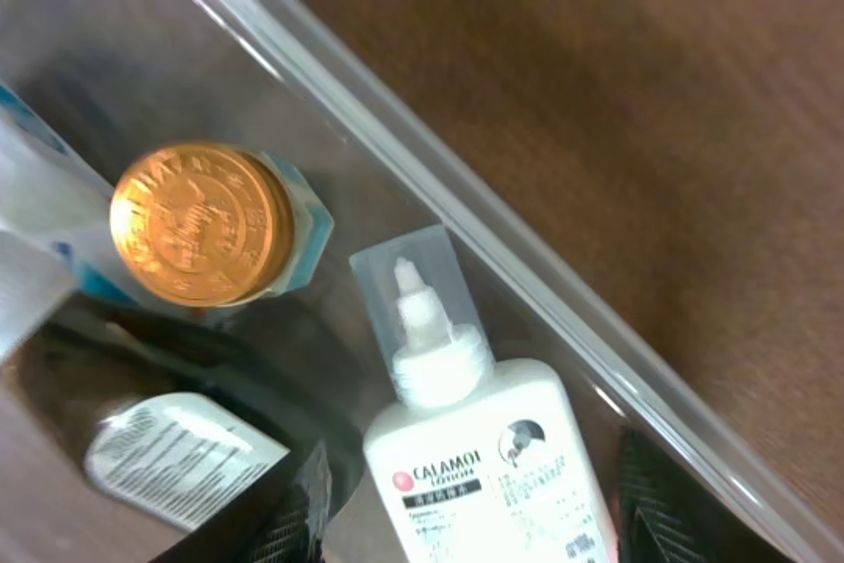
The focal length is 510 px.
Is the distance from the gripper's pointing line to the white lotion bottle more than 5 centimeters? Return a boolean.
False
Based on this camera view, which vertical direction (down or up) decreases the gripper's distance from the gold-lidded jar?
Up
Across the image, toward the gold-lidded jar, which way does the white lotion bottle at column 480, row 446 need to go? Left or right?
Left
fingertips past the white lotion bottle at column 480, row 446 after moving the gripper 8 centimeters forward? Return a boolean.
True
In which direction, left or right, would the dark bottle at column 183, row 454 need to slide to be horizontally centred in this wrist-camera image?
Right
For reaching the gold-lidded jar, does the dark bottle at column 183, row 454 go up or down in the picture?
Up
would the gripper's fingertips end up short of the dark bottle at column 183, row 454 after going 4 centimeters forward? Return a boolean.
False
